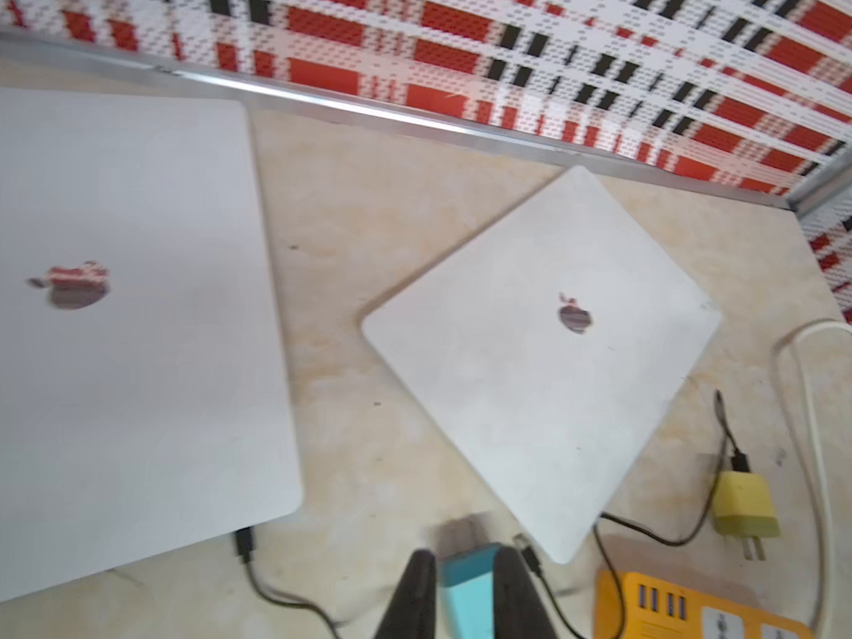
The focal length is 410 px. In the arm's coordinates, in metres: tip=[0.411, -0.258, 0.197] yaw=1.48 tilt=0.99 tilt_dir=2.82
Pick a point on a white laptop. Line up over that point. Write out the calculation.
White laptop: pixel (79, 425)
Where the gripper would land: (358, 567)
Error right in the picture ≈ -0.155 m
Error up in the picture ≈ 0.063 m
Picture right, in the arm's axes = (cos(yaw), sin(yaw)) = (cos(1.48), sin(1.48)) = (0.091, 0.996)
Picture up, in the arm's axes = (-sin(yaw), cos(yaw)) = (-0.996, 0.091)
Move = error right × picture right + error up × picture up = -0.155 × (0.091, 0.996) + 0.063 × (-0.996, 0.091) = (-0.077, -0.149) m
New position = tip + move = (0.411, -0.258) + (-0.077, -0.149) = (0.334, -0.407) m
Length of the move = √((-0.077)² + (-0.149)²) = 0.168 m
Lined up before the move (within 0.02 m)? 0.168 ≥ 0.02, so no
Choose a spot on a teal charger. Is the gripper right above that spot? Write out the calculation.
Teal charger: pixel (468, 603)
Where the gripper would land: (358, 567)
Error right in the picture ≈ 0.061 m
Error up in the picture ≈ -0.017 m
Picture right, in the arm's axes = (cos(yaw), sin(yaw)) = (cos(1.48), sin(1.48)) = (0.091, 0.996)
Picture up, in the arm's axes = (-sin(yaw), cos(yaw)) = (-0.996, 0.091)
Move = error right × picture right + error up × picture up = 0.061 × (0.091, 0.996) + (-0.017) × (-0.996, 0.091) = (0.022, 0.059) m
New position = tip + move = (0.411, -0.258) + (0.022, 0.059) = (0.433, -0.199) m
Length of the move = √(0.022² + 0.059²) = 0.063 m
Lined up (within 0.02 m)? 0.063 ≥ 0.02, so no
